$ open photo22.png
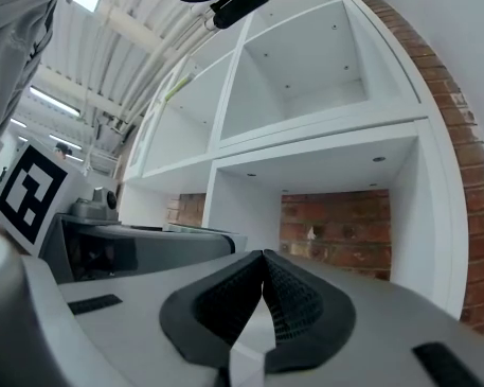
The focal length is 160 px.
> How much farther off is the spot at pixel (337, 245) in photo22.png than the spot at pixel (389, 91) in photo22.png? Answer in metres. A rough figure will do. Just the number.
0.25
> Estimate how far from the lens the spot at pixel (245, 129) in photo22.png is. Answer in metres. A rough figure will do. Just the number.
0.30
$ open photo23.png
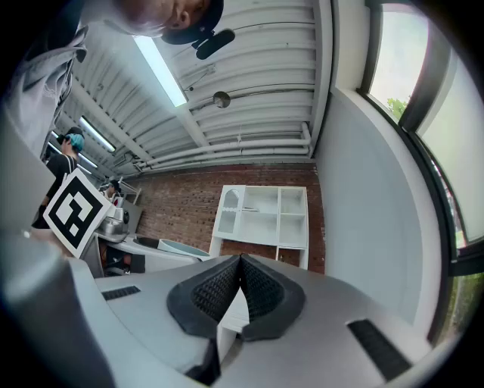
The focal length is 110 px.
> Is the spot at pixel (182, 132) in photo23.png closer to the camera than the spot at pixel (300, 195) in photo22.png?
no
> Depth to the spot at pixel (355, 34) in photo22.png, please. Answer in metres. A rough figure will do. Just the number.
0.17
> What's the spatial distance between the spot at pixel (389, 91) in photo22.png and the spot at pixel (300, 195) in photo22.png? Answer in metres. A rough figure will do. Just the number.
0.36
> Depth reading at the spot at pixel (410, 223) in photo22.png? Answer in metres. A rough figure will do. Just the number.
0.14
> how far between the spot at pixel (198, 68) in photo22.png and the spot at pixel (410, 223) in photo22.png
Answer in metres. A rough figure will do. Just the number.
0.94
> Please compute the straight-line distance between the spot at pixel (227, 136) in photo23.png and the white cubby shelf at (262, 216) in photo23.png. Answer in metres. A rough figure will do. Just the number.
1.46
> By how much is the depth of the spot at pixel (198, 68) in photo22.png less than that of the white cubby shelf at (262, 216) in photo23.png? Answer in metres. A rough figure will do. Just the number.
0.62
